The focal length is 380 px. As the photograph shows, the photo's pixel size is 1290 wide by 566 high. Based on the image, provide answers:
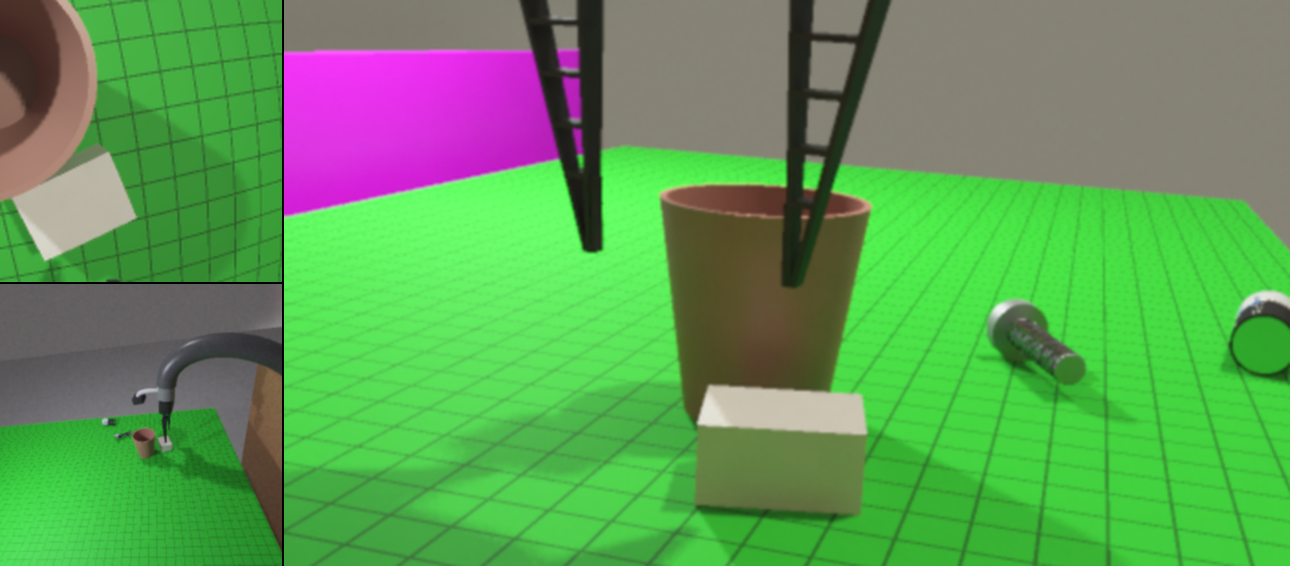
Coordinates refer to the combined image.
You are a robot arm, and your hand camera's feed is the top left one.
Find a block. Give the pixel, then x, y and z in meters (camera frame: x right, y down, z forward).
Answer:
(76,203), at (-0.035, 0.034, 0.200)

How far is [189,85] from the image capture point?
241 mm

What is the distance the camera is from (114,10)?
0.220 m

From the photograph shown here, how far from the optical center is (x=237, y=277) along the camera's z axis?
11.01 inches

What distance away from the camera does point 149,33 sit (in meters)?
0.228

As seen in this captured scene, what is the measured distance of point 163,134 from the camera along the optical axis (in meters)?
0.241
